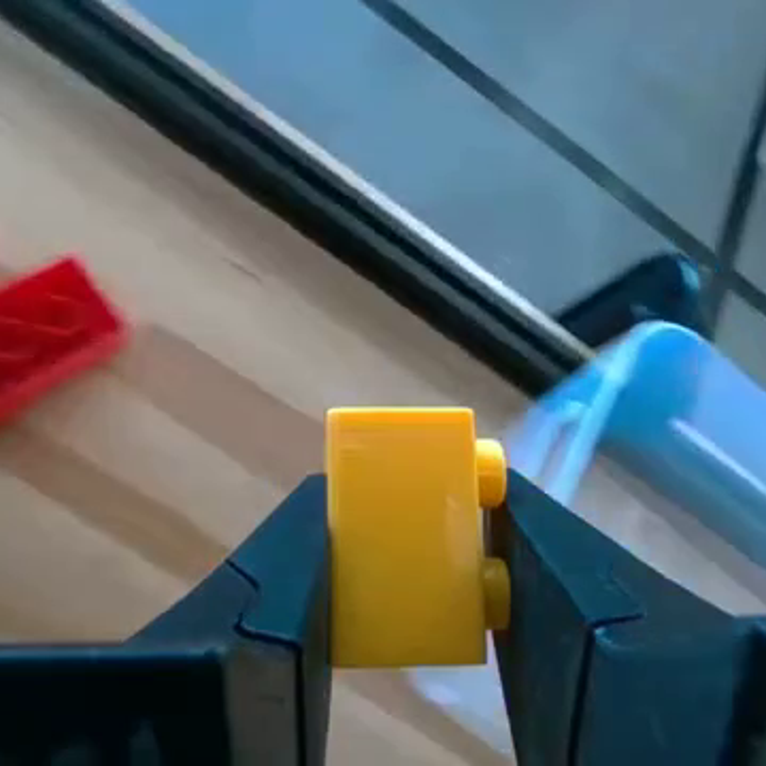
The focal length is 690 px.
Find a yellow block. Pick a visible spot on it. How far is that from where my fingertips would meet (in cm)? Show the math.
Where the fingertips would meet: at (403, 504), depth ≈ 10.9 cm
Yellow block: at (403, 530), depth ≈ 9.0 cm
Forward = object depth − fingertip depth = 9.0 − 10.9 = -1.9 cm
Right of the fingertips ≈ -0.2 cm
Down from the fingertips ≈ 0.0 cm
Total distance = √(forward² + right² + down²) = √((-1.9)² + (-0.2)² + 0.0²) = 1.9 cm
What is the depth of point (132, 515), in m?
0.228
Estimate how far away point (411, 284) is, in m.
0.286
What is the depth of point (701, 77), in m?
2.112
